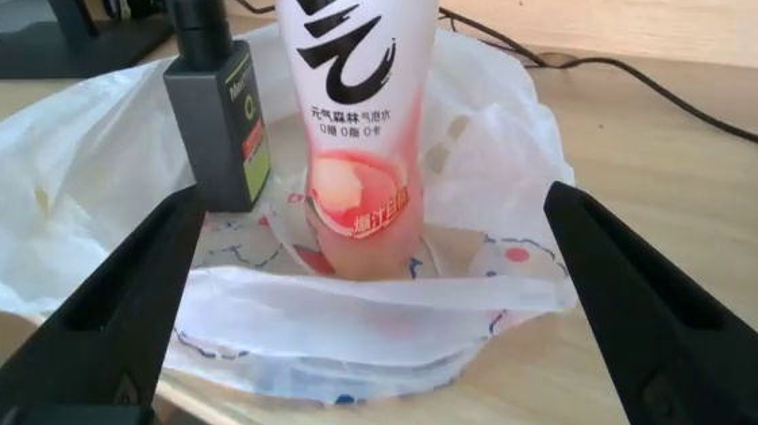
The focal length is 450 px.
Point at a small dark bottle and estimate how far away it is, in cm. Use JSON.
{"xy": [220, 108], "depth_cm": 24.8}
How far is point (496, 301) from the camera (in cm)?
16.7
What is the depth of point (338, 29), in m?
0.154
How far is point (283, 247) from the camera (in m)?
0.263
